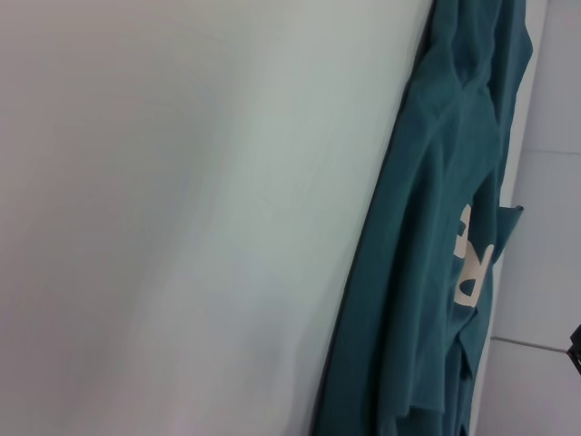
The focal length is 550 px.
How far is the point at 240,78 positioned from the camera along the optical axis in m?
0.127

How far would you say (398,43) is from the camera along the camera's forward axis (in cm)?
23.3

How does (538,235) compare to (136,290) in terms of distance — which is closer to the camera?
(136,290)

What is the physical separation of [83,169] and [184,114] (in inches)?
1.08

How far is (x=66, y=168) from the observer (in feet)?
0.288

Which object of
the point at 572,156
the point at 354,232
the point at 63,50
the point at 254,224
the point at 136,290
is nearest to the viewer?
the point at 63,50

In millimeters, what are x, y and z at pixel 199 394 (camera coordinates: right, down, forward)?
(-20, 40, 129)

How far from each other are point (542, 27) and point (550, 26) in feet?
0.205

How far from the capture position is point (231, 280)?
13.4 cm

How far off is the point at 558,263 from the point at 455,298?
669 millimetres

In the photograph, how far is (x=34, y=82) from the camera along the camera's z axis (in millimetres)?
80

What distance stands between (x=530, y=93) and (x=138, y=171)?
3.771 ft

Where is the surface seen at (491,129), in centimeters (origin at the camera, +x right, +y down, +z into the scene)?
(12.7, -5.7, 34.2)

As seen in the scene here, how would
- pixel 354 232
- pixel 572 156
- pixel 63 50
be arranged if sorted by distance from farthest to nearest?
pixel 572 156
pixel 354 232
pixel 63 50

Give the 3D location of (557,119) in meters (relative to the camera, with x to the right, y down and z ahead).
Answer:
(0.534, -0.201, 1.094)

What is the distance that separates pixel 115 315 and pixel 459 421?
1.428 feet

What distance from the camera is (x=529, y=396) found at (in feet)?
2.960

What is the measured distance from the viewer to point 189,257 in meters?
0.118

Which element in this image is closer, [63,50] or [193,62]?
[63,50]

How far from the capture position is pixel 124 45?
0.094 m

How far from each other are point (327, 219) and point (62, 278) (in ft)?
0.355

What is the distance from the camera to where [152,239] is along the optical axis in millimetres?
107

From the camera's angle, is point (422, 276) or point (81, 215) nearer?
point (81, 215)
